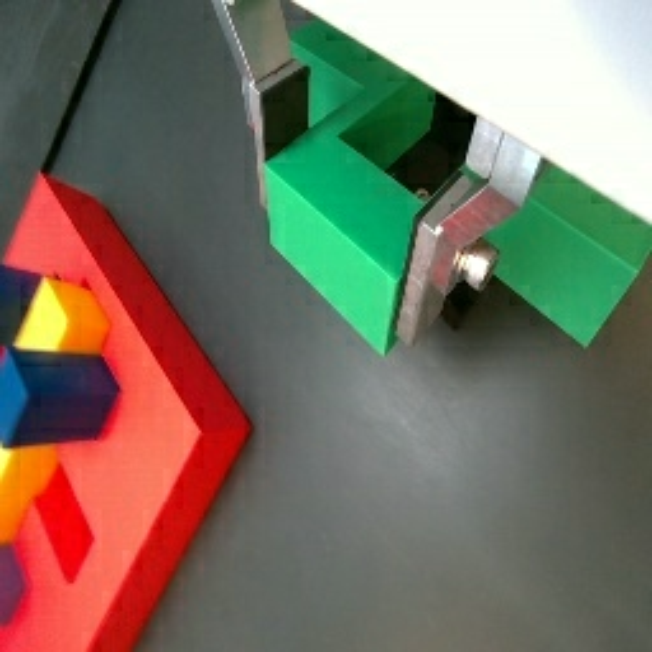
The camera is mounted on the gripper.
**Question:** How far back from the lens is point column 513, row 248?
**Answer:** 6.2 inches.

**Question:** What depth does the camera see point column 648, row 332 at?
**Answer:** 7.2 inches.

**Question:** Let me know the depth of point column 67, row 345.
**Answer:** 9.8 inches.

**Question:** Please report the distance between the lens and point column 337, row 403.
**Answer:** 9.8 inches.

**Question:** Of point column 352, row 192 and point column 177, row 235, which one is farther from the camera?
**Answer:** Point column 177, row 235.

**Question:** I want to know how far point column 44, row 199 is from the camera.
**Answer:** 12.3 inches.

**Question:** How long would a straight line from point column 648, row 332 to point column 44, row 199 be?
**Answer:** 15.7 inches.

